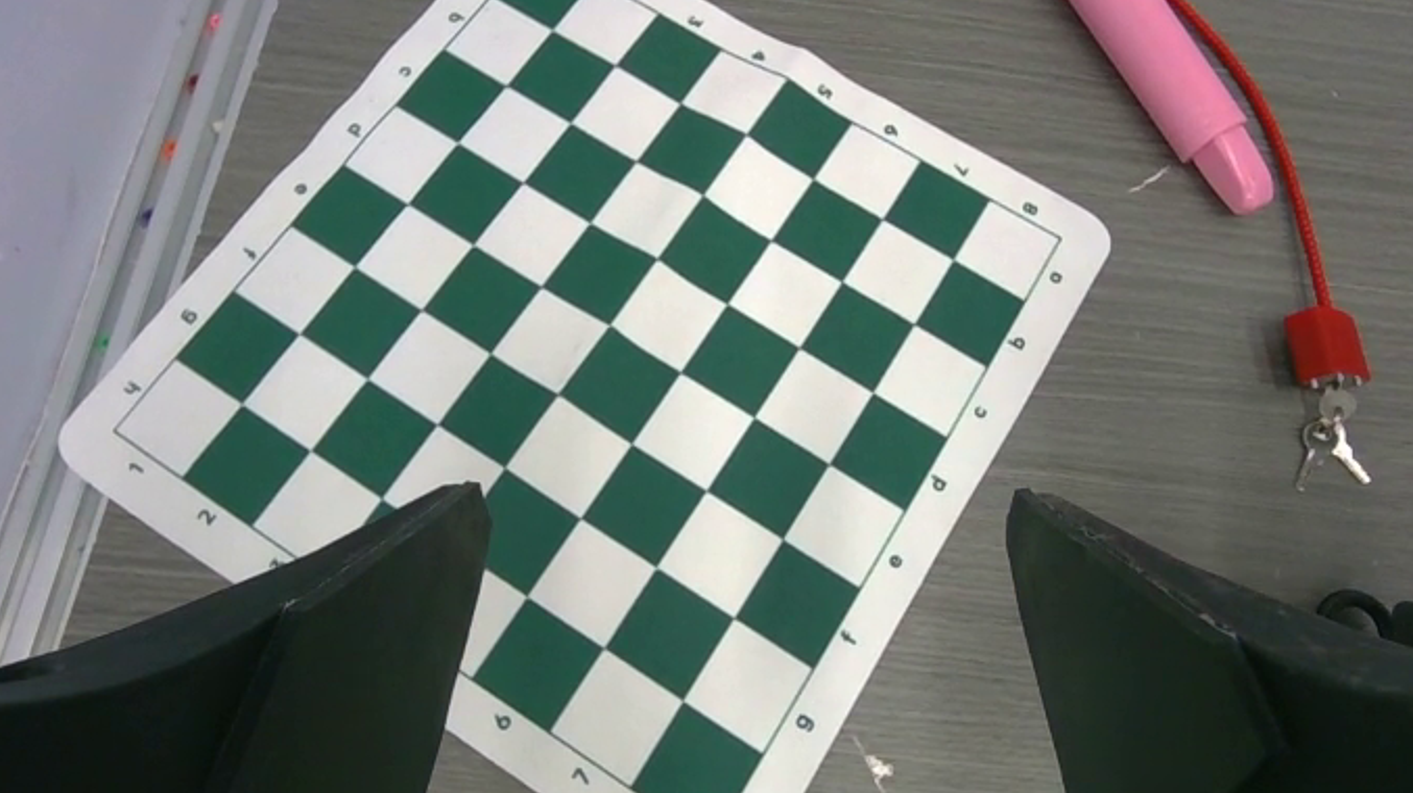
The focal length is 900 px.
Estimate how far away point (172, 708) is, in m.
0.070
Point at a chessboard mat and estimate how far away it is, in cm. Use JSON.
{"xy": [608, 357], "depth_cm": 38.6}
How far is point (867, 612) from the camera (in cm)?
36.0
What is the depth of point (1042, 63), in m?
0.440
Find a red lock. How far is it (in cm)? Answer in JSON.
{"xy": [1322, 345], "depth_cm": 37.6}
